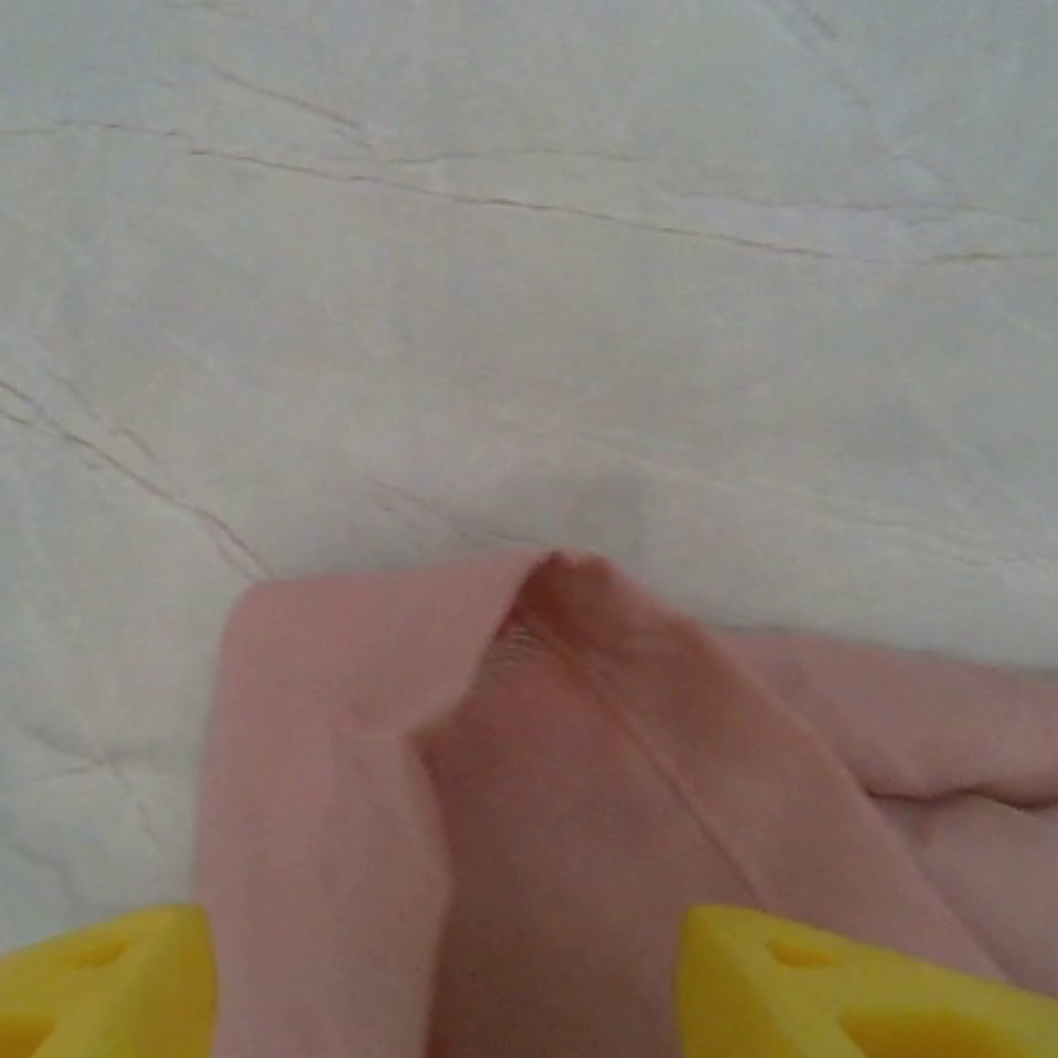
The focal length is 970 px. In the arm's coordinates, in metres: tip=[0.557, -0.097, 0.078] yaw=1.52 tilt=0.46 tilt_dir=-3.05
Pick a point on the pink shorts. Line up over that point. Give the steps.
Pink shorts: pixel (526, 811)
Spot straight below the gripper: (466, 831)
Error right in the picture ≈ 0.009 m
Error up in the picture ≈ 0.002 m
Picture right, in the arm's axes = (cos(yaw), sin(yaw)) = (cos(1.52), sin(1.52)) = (0.051, 0.999)
Picture up, in the arm's axes = (-sin(yaw), cos(yaw)) = (-0.999, 0.051)
Move = error right * picture right + error up * picture up = 0.009 * (0.051, 0.999) + 0.002 * (-0.999, 0.051) = (-0.002, 0.009) m
Target = tip + move = (0.557, -0.097) + (-0.002, 0.009) = (0.555, -0.088) m
Length of the move = sqrt((-0.002)^2 + 0.009^2) = 0.009 m
Already lined up (within 0.02 m)? 0.009 < 0.02, so yes
